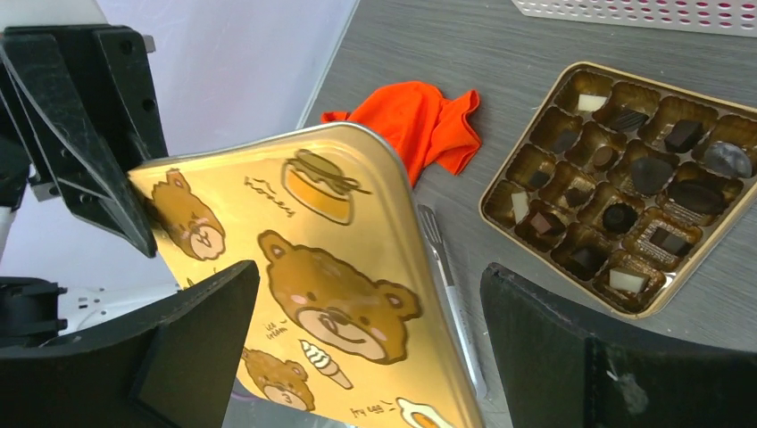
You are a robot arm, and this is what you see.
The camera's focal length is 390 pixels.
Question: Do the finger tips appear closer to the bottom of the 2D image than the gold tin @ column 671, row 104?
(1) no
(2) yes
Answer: 2

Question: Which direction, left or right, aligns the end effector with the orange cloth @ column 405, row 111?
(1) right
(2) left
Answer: 1

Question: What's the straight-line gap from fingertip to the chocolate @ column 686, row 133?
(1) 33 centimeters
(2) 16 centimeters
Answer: 1

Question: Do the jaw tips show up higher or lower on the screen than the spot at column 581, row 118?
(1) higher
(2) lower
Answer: 2

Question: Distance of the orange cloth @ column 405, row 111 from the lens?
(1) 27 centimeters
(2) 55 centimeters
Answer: 2

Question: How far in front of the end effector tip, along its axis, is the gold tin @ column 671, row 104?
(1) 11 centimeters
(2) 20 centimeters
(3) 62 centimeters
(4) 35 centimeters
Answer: 2

